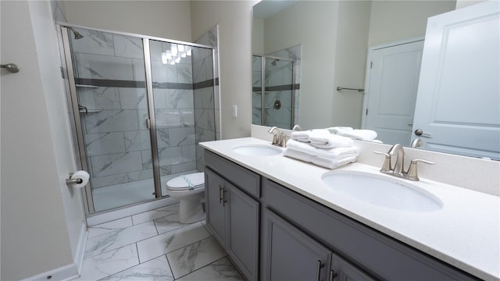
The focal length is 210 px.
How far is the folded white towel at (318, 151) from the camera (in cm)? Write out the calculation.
Edges: (286, 147), (358, 153)
True span ≈ 39.1 cm
Apparent span = √((358 − 286)² + (153 − 147)²) = 72 px
Distance = focal length × true span / apparent span = 210 × 39.1 / 72 = 114.0 cm
